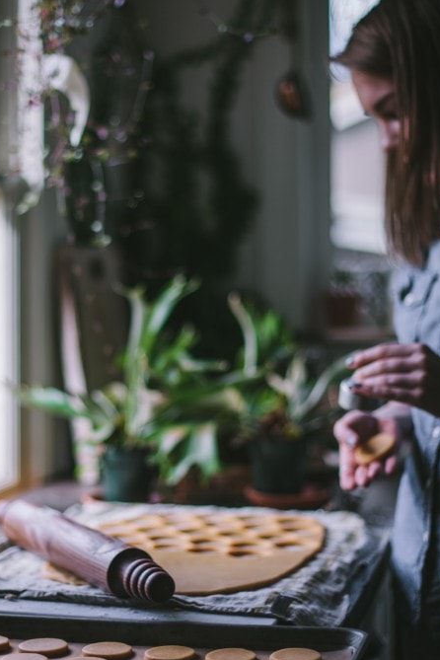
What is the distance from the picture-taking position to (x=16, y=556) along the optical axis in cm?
175

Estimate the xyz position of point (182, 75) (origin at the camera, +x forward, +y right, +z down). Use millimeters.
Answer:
(3595, -120, -801)

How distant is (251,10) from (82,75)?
157 centimetres

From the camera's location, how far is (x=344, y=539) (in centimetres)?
188

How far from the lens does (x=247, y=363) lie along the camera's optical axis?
274cm

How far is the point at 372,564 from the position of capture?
5.88 ft

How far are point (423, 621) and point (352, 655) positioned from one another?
14.3 inches

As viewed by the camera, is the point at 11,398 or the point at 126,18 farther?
the point at 126,18

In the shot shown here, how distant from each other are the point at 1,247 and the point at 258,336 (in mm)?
687

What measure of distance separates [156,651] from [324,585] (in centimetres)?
34

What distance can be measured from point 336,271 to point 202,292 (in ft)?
1.79

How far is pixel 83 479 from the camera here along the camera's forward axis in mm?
2678

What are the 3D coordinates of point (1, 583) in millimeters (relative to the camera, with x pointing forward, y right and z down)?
(1608, -308, 357)

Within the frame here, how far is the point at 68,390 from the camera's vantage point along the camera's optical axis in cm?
274

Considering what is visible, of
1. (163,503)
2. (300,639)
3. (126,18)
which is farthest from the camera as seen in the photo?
(126,18)

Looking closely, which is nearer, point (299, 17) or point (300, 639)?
point (300, 639)

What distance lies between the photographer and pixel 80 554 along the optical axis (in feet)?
5.14

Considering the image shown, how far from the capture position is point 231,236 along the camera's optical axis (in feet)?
11.6

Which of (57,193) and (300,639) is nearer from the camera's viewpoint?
(300,639)

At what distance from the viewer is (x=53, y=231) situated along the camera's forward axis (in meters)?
2.73

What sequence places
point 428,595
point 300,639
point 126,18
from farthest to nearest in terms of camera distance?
point 126,18
point 428,595
point 300,639

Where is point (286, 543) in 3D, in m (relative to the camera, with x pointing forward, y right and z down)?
(1.82, 0.10, 0.34)

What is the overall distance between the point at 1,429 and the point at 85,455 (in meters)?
0.21
